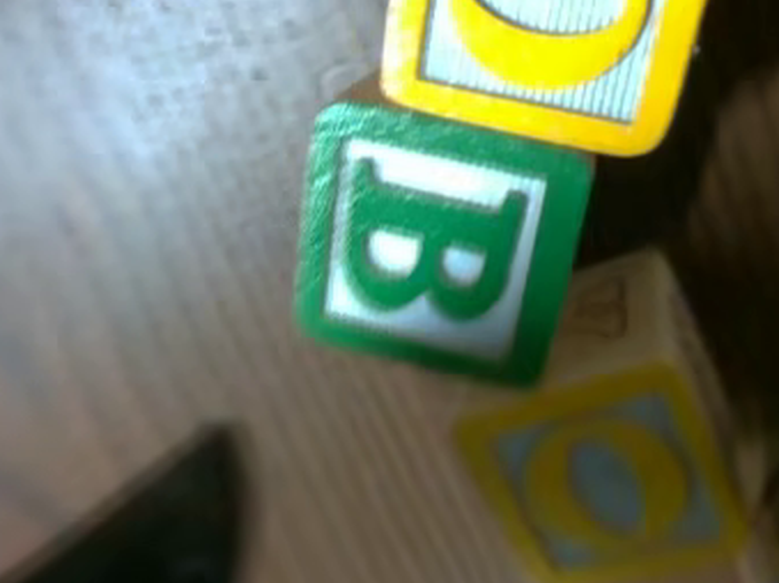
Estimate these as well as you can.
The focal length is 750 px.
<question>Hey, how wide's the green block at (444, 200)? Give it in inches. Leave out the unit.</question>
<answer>1.2</answer>
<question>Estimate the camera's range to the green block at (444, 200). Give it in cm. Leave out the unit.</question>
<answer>7.9</answer>
